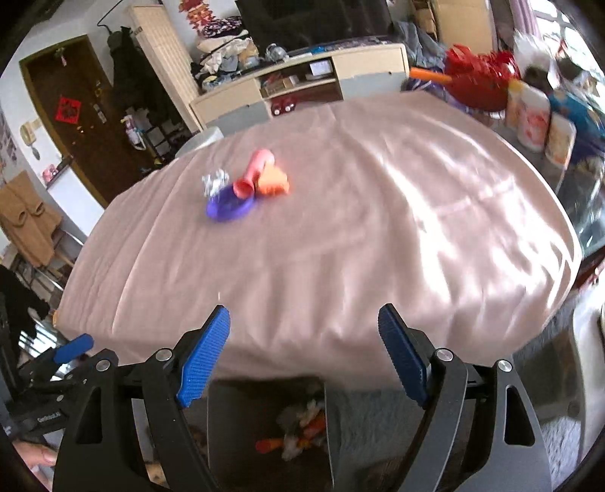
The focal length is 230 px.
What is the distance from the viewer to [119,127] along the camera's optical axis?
5.004 ft

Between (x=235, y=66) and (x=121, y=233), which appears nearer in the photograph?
(x=121, y=233)

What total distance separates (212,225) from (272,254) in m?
0.119

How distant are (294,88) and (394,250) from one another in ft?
5.047

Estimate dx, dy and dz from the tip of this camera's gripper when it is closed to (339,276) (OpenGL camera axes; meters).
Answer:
(0.031, 0.014, -0.065)

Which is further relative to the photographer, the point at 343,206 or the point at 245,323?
the point at 343,206

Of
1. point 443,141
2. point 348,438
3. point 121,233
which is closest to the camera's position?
point 443,141

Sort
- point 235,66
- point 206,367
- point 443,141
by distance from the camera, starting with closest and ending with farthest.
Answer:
point 206,367 < point 443,141 < point 235,66

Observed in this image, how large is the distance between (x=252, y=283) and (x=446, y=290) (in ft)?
0.562

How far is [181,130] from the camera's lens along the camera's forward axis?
1.699 meters

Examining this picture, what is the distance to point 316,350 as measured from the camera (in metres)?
0.173

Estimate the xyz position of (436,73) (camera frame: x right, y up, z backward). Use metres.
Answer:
(0.275, 0.358, -0.311)

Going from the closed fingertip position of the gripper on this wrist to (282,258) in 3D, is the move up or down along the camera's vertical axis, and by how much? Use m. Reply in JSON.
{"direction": "up", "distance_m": 0.027}

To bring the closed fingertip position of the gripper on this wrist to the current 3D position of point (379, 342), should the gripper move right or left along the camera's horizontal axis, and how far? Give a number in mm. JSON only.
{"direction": "right", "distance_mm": 60}

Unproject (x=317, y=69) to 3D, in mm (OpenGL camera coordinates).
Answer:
(100, 1143, -1154)

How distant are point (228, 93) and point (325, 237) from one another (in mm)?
1527

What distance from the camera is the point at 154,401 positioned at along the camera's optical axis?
47 millimetres

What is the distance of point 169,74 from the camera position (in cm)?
102.9

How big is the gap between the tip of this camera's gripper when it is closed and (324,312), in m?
0.053

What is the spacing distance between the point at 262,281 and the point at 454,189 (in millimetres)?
227

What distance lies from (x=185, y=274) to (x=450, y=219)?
11.65 inches

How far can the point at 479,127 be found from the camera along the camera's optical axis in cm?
25.5

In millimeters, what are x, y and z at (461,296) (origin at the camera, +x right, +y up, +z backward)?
(124, -37, -147)

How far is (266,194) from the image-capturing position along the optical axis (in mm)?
292

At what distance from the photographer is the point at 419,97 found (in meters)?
0.389

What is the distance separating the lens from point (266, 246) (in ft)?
0.796
